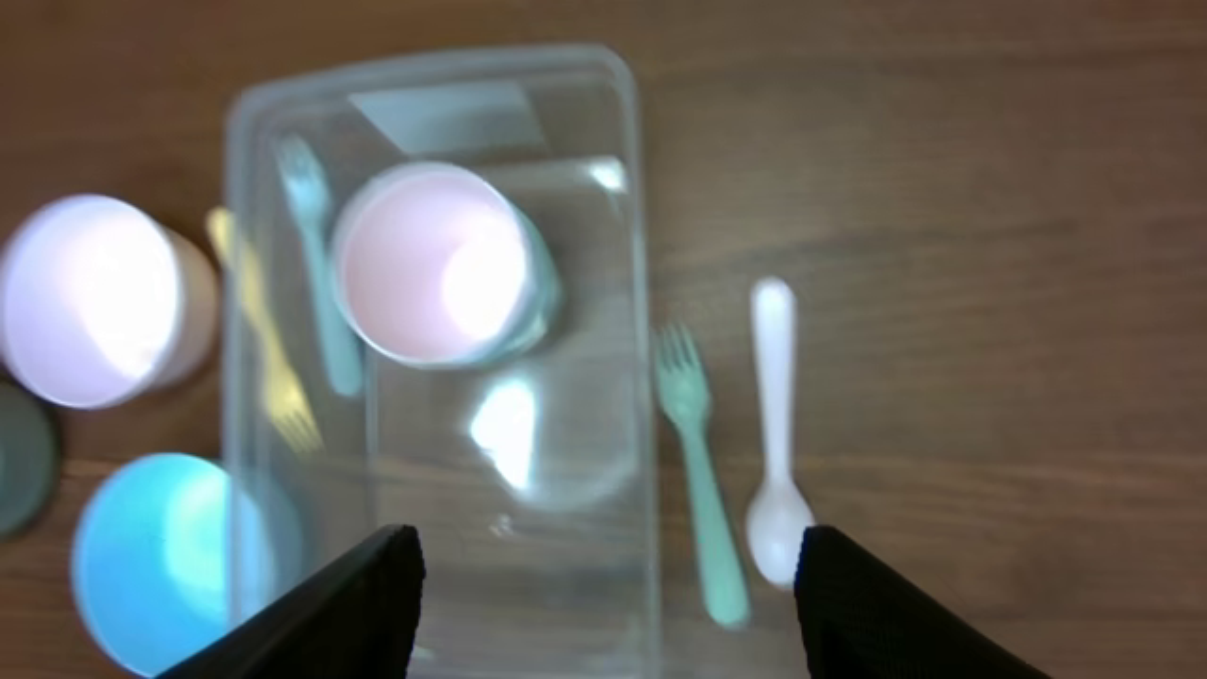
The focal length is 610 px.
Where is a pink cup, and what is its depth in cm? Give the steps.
Location: (106, 281)
Opposite edges: (109, 198), (109, 404)
Size in pixels = 404 - 198 = 206 px
True size ≈ 11.8 cm
Depth = focal length × true size / size in pixels = 610 × 11.8 / 206 = 34.9 cm
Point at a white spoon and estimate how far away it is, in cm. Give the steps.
Location: (777, 517)
Opposite edges: (780, 280), (780, 587)
Size in pixels = 587 - 280 = 307 px
True size ≈ 16.1 cm
Depth = focal length × true size / size in pixels = 610 × 16.1 / 307 = 32.0 cm
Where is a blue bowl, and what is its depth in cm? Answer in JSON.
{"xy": [153, 593], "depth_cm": 35.9}
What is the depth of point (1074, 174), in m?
0.308
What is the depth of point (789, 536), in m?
0.316
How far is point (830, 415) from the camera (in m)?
0.320
